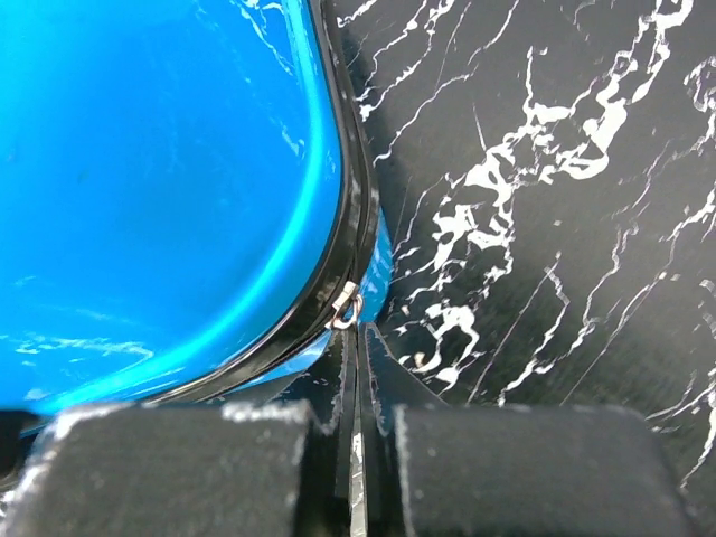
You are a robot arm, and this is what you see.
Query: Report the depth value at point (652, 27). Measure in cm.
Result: approx. 24.5 cm
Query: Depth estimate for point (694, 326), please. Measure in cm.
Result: approx. 20.1 cm
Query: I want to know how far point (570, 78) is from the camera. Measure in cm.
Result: approx. 24.9 cm
